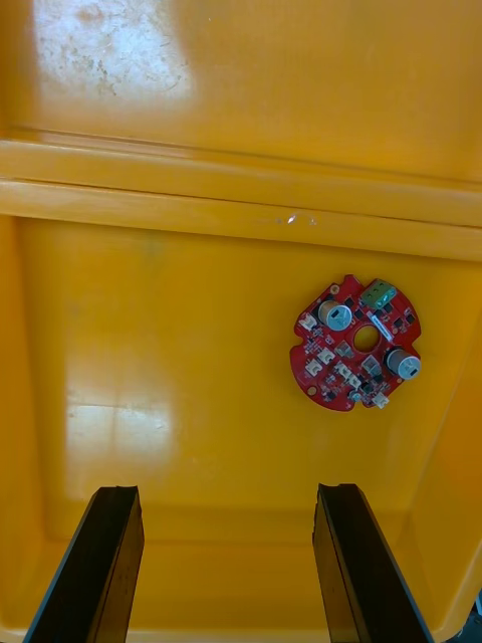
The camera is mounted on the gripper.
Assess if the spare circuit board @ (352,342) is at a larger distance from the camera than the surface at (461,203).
yes
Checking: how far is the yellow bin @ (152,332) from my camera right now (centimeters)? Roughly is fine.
26cm
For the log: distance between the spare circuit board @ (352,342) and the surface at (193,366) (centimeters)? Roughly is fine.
11cm
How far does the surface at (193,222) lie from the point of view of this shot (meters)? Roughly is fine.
0.17m
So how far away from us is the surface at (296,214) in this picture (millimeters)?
171mm
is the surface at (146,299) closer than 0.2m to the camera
no
